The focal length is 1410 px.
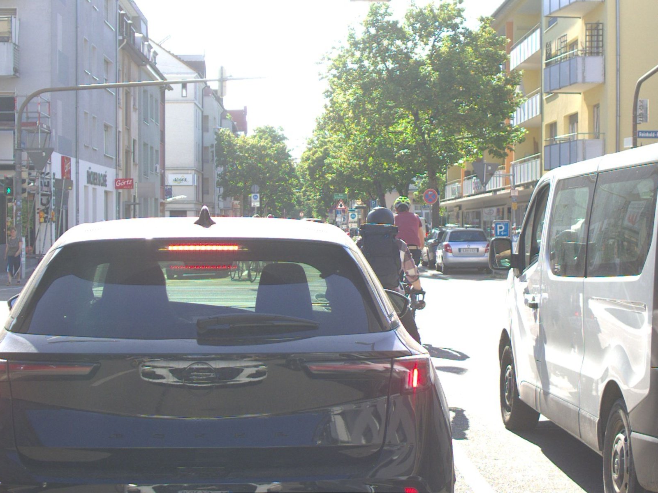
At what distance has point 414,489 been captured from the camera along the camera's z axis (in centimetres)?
456

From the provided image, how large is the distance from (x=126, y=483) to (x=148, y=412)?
0.33 meters

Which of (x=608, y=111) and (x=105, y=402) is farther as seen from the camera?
(x=608, y=111)

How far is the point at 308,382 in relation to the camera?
4545 mm

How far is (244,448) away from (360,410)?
0.41 metres

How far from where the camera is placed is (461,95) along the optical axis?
5249cm

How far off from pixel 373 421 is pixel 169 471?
2.23 feet

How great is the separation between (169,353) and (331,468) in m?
0.66

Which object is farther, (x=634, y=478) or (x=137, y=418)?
(x=634, y=478)

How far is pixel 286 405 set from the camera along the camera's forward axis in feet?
14.9

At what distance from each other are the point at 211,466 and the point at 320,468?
36 cm

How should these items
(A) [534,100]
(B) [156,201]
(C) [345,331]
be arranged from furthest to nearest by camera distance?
(B) [156,201], (A) [534,100], (C) [345,331]

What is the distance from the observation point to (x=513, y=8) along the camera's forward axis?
68639 mm

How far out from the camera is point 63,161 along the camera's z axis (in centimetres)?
4659

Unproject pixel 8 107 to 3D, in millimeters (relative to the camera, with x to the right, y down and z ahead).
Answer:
(-10101, -4375, 44249)

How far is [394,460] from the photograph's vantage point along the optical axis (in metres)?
4.63

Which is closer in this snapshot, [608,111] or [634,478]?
[634,478]

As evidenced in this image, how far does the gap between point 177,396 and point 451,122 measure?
49167mm

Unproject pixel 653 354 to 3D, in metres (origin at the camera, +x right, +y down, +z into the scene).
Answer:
(1.52, 0.50, 6.63)

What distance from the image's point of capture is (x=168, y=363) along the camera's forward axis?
4.49 metres

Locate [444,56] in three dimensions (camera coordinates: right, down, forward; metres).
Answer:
(4.69, -7.67, 57.25)

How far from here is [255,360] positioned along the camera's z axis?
15.0ft

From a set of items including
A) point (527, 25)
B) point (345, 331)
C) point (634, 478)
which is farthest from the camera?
point (527, 25)
